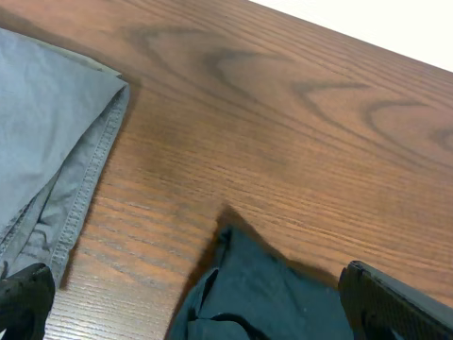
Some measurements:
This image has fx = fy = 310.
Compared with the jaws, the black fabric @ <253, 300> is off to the right.
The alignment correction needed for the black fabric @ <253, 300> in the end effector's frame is 55 mm right and 174 mm down.
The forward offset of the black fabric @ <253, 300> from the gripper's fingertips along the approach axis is 142 mm.
